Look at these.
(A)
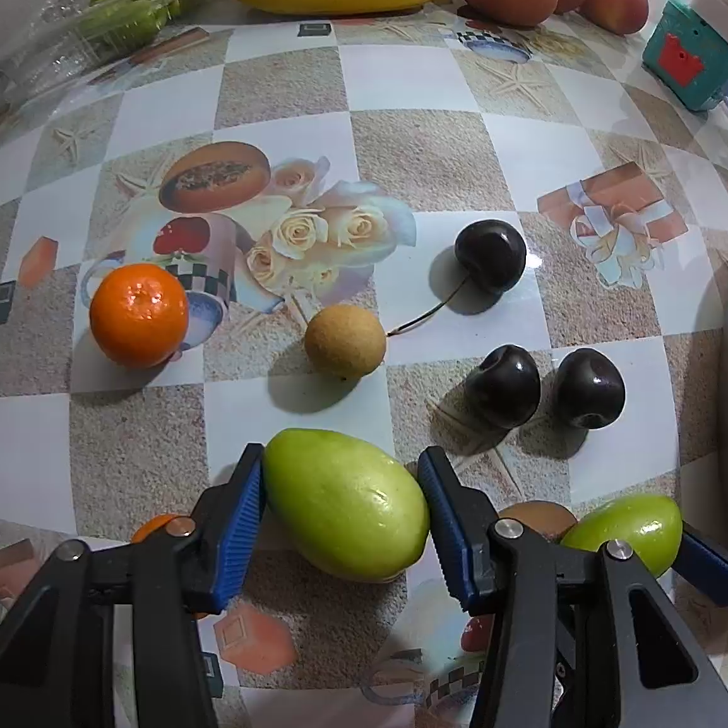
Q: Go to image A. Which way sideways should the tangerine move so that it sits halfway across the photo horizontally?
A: right
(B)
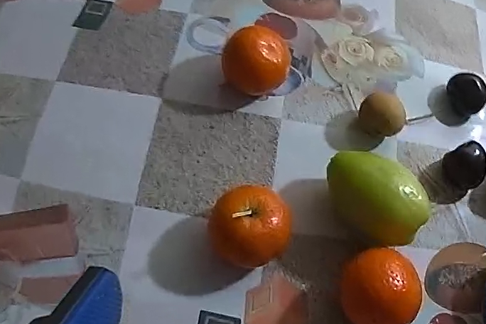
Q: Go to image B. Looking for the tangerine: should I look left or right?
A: right
